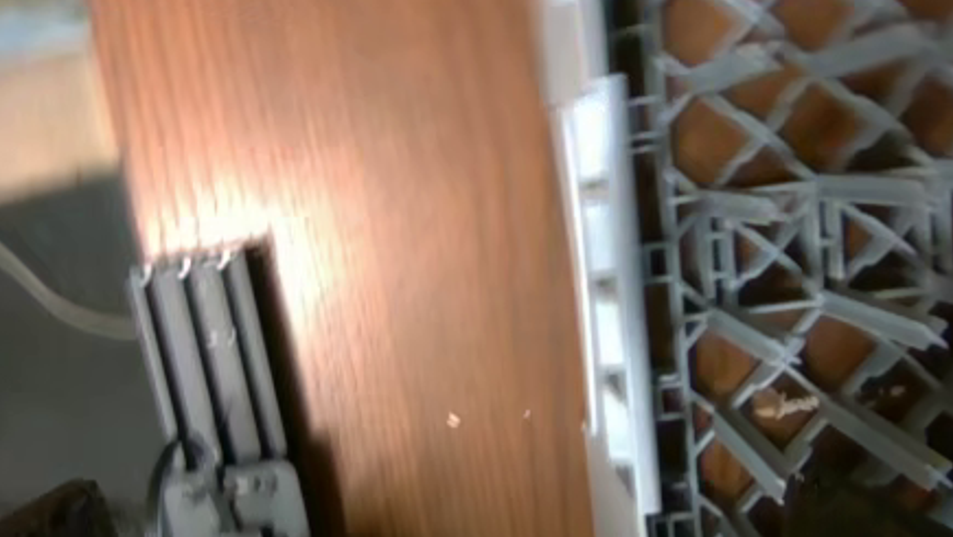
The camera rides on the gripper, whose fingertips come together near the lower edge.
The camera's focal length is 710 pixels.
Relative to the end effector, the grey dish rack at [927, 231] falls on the right.
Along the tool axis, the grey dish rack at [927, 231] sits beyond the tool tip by 22.9 cm.
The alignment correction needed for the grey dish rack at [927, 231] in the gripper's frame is 22.6 cm right and 5.8 cm down.
